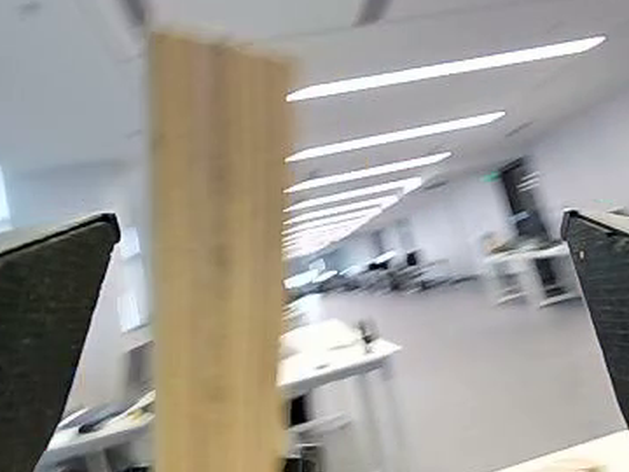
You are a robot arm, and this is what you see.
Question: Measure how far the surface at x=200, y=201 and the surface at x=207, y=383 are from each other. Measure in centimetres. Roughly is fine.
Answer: approximately 4 centimetres

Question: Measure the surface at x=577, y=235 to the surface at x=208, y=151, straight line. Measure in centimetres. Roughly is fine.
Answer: approximately 8 centimetres

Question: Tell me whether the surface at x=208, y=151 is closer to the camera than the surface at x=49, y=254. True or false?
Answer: false

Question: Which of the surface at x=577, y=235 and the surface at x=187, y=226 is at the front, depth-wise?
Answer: the surface at x=577, y=235

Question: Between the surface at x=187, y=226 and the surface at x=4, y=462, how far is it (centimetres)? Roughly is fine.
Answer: approximately 6 centimetres

